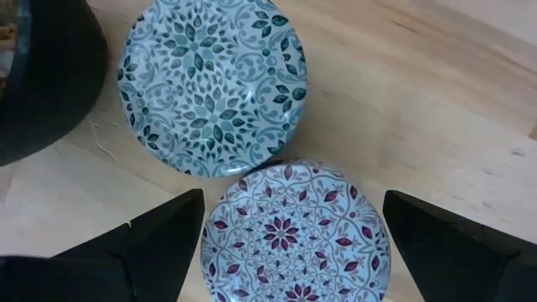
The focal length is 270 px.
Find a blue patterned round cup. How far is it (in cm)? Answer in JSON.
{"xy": [211, 72], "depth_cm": 8.4}
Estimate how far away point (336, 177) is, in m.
0.083
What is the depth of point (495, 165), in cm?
11.0
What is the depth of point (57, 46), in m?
0.083
